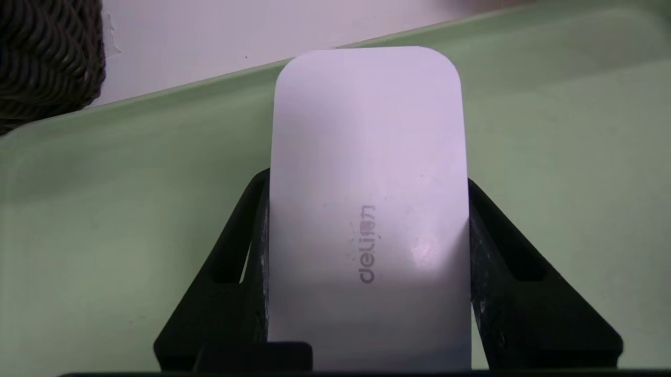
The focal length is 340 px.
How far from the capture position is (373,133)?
0.116 m

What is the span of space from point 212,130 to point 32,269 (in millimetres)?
121

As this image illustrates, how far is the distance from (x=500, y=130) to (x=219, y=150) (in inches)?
5.76

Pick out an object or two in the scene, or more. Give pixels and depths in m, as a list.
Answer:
- case (367,173): 0.114 m

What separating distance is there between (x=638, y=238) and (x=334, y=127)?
14.8 cm

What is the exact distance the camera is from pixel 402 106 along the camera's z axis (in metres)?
0.117

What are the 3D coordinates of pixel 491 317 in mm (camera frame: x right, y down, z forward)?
(43, 34, 91)

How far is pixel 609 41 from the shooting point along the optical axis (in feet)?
0.568

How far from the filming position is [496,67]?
17.6 cm

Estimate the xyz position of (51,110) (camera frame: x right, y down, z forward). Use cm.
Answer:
(-15.6, -4.4, 18.4)

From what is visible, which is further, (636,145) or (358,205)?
(636,145)

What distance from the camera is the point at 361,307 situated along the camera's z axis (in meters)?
0.107

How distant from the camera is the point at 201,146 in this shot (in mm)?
184

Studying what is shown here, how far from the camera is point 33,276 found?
178 millimetres

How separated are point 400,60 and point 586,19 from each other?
12.9 cm

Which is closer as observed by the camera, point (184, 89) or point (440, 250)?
point (440, 250)

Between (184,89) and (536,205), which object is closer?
(536,205)

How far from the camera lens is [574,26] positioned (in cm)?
17.6
